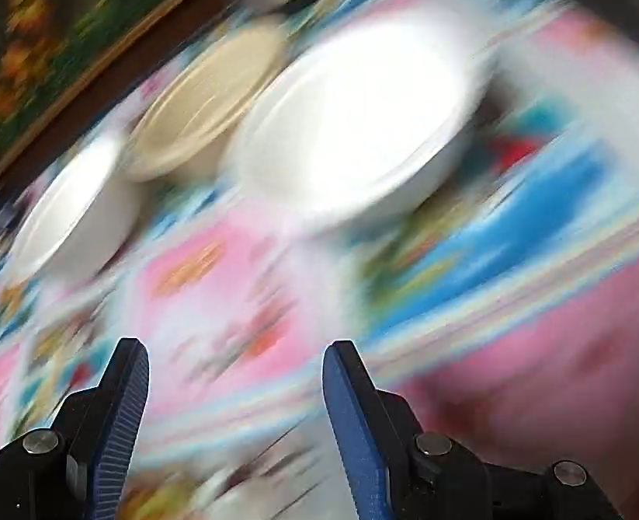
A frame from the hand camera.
Along the camera's viewing axis, the point at (192, 328) is 9.7 inches out.
Along the camera's viewing axis, the point at (618, 439) is 4.4 inches out.
Along the camera's viewing axis, the point at (241, 420) is 7.6 inches out.
Along the camera's viewing axis, the point at (1, 74) is 45.5 inches out.
Along the camera's viewing axis, the point at (606, 304) is 5.4 inches out.
Along the camera's viewing axis, the point at (315, 281) is 8.6 inches out.
